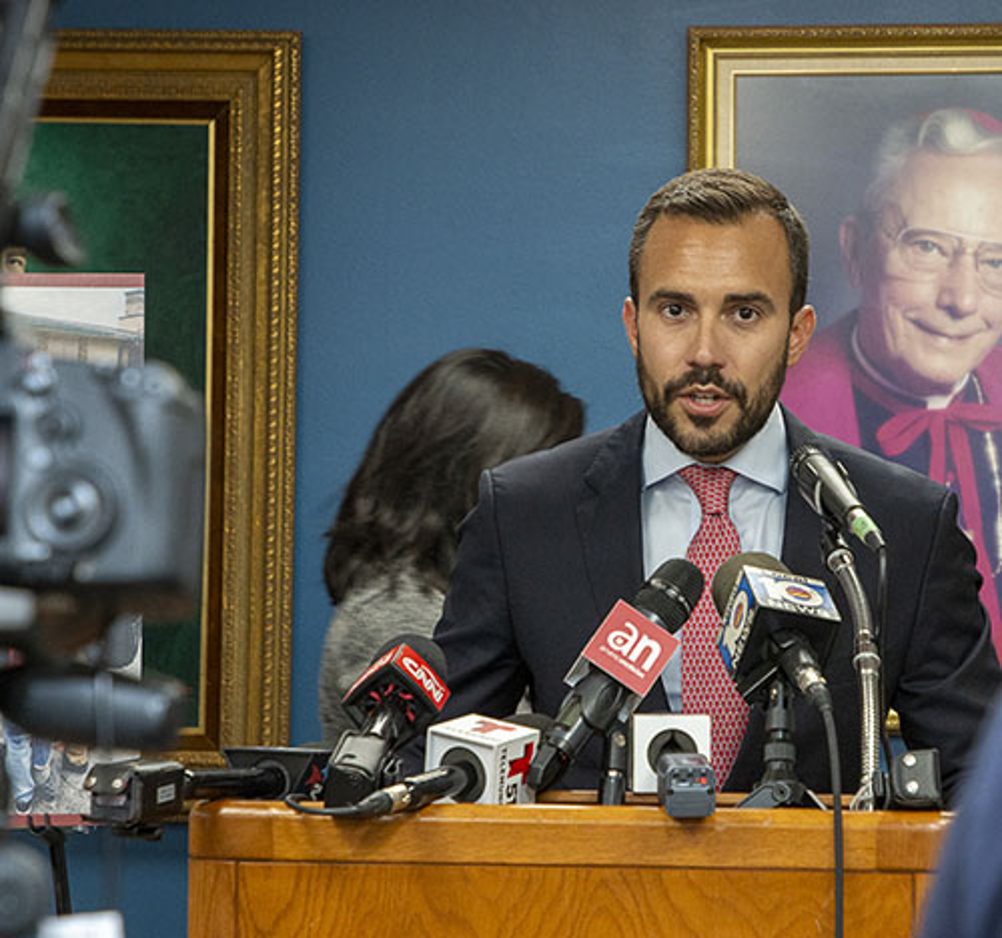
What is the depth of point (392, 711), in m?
2.755
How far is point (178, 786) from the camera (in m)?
2.714
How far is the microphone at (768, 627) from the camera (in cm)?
273.2
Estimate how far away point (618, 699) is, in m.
2.748
